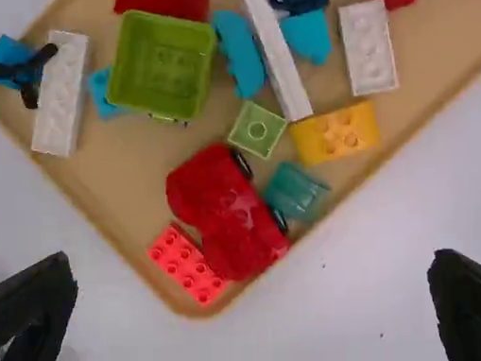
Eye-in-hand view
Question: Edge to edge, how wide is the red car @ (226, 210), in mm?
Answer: about 51 mm

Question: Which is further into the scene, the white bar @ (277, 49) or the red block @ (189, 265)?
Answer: the red block

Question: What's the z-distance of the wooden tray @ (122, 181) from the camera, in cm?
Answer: about 29.6 cm

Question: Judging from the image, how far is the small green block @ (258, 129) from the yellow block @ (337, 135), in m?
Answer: about 0.056 m

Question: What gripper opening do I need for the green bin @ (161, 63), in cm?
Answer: about 6.7 cm

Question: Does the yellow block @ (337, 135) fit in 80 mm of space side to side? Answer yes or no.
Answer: yes

